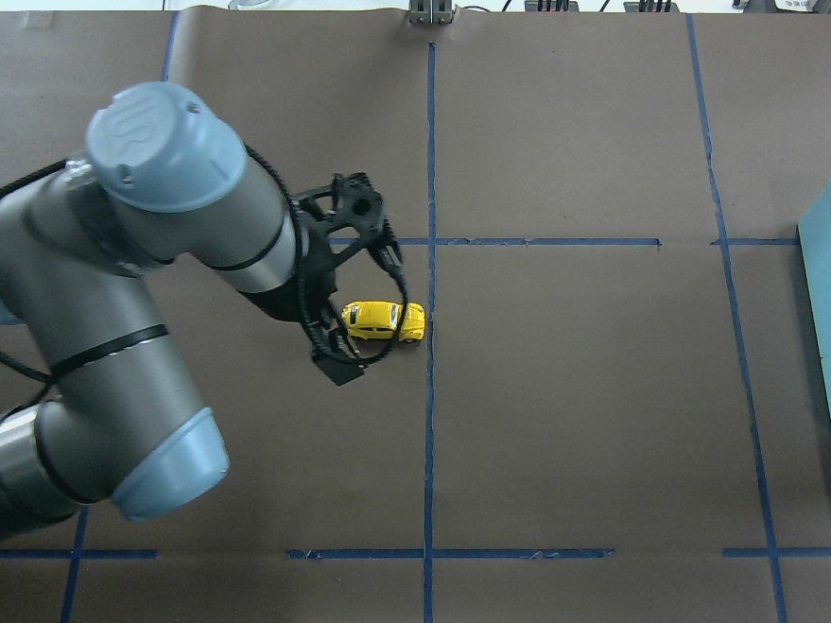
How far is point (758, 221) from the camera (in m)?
0.912
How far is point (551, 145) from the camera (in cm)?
95.4
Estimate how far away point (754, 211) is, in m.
0.924
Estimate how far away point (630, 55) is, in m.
1.018
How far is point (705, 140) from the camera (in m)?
0.966
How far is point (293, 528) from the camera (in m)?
0.765
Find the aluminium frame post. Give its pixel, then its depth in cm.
(430, 2), 99.1 cm
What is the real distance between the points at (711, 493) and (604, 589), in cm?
17.3
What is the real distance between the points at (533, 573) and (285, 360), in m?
0.394
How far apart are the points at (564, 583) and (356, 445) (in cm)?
28.7
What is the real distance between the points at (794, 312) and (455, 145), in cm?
51.1
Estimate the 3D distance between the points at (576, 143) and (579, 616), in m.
0.629
